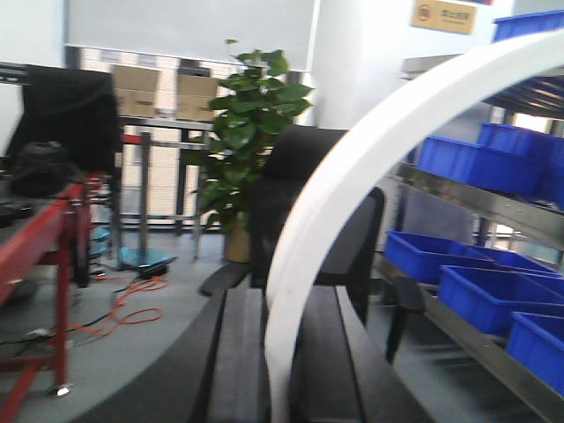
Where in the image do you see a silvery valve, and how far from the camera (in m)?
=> not in view
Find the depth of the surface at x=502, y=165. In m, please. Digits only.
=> 1.822
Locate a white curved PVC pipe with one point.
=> x=352, y=167
